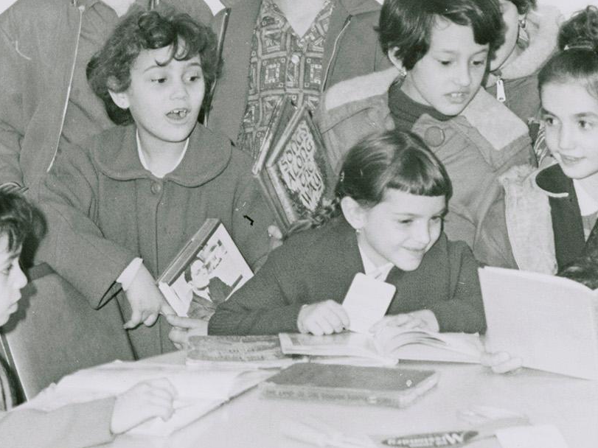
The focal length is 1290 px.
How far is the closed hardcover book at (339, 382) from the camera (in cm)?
256.6
